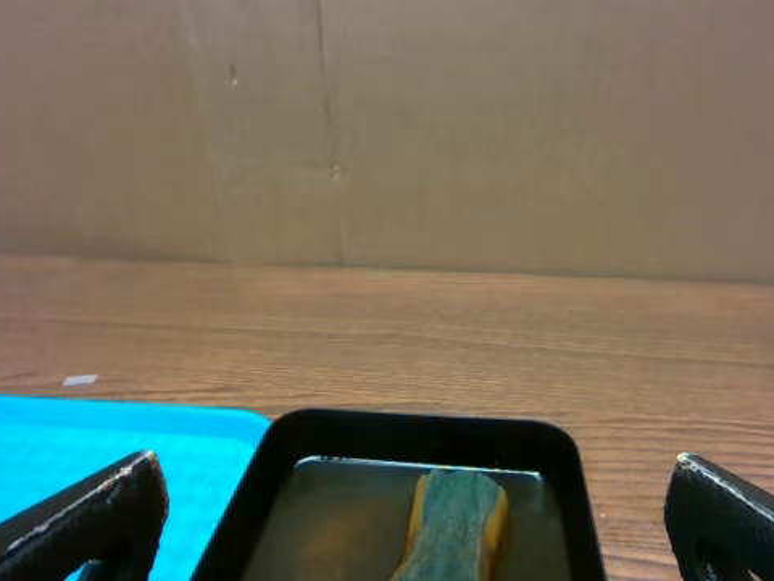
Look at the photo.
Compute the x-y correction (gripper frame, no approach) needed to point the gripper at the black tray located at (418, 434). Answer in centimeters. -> The gripper should go 0.2 centimeters to the right and 15.2 centimeters down.
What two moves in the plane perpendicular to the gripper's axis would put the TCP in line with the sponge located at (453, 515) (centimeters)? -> The sideways and vertical offset from the gripper's axis to the sponge located at (453, 515) is 2.1 centimeters to the right and 15.1 centimeters down.
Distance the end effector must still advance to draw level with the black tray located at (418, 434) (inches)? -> Approximately 7.6 inches.
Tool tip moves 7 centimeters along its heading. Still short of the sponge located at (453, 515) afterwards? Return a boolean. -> True
